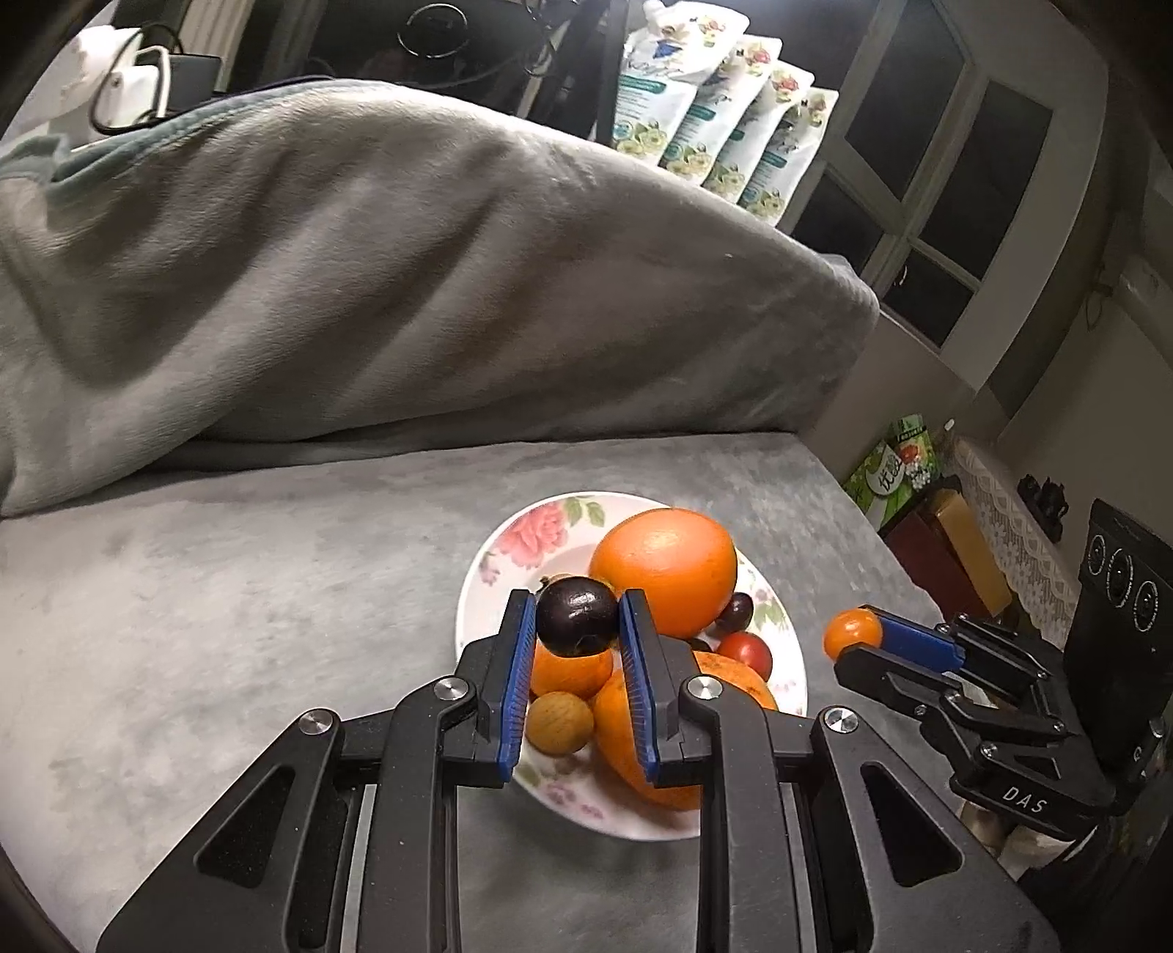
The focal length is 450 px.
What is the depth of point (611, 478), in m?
0.310
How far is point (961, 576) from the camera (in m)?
0.568
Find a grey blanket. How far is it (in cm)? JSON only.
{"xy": [311, 273], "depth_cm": 15.7}
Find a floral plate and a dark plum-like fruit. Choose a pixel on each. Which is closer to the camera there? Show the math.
Floral plate: pixel (556, 534), depth ~ 22.9 cm
Dark plum-like fruit: pixel (576, 607), depth ~ 11.8 cm
Comparison: 11.8 < 22.9
Closer: dark plum-like fruit
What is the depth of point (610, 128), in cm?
24.6
